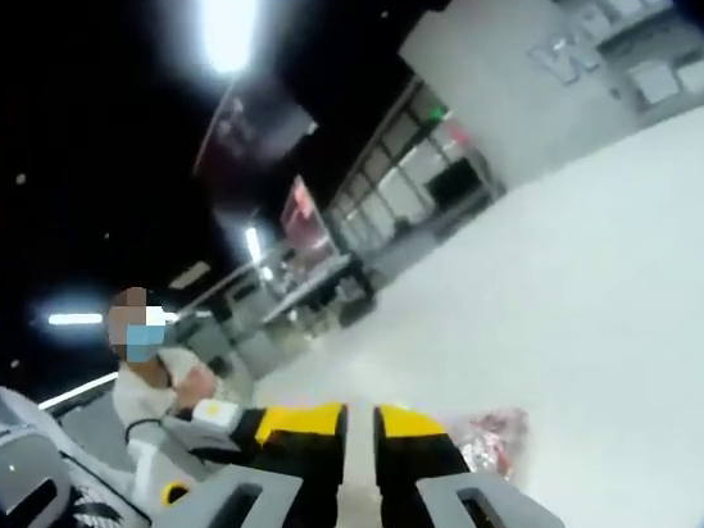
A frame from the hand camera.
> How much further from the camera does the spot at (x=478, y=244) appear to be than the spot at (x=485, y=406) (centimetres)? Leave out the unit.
41.7
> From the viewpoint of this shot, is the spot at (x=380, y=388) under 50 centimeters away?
yes
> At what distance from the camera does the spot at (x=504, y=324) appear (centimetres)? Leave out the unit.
22.5
